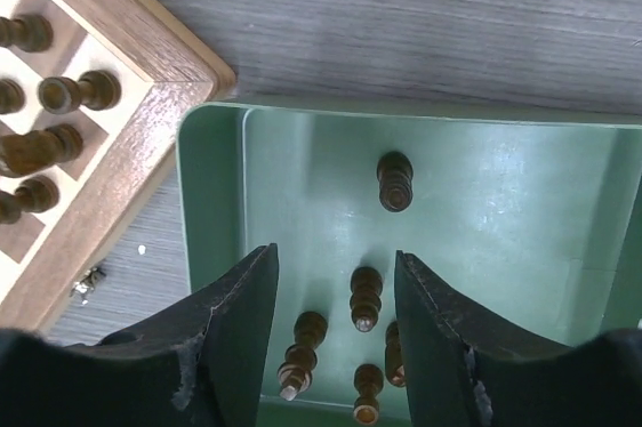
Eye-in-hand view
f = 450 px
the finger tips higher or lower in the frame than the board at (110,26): lower
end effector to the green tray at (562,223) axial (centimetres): 5
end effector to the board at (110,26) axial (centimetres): 9
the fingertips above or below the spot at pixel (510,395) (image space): above
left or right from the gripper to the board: left
